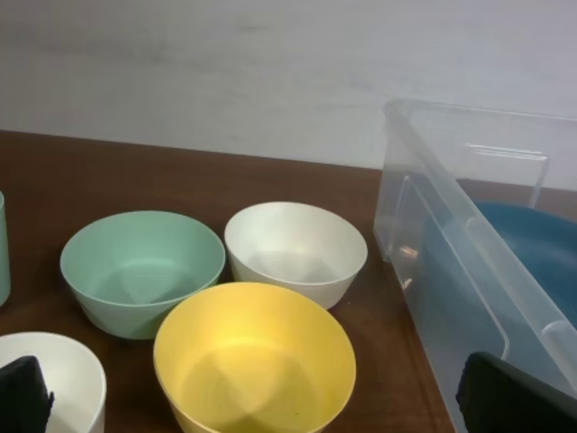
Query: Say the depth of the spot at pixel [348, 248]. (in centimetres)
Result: 38.2
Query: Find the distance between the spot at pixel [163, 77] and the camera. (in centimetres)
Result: 56.3
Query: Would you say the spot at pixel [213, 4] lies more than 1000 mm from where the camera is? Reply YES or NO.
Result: NO
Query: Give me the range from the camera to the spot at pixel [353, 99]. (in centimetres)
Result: 58.6
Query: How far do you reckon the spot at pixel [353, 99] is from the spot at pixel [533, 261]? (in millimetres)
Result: 297
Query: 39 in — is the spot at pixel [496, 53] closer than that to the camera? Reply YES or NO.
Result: YES
